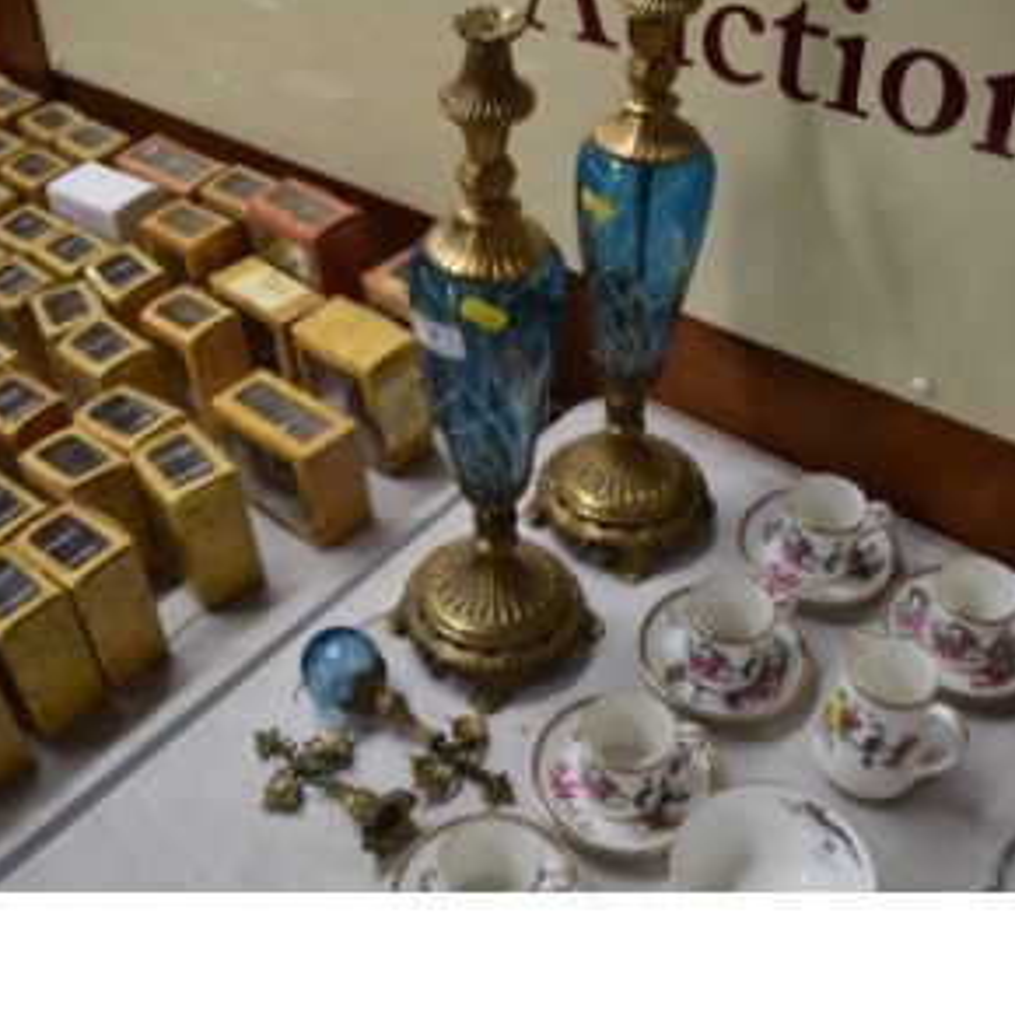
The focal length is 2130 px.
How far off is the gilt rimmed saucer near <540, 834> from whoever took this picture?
116 cm
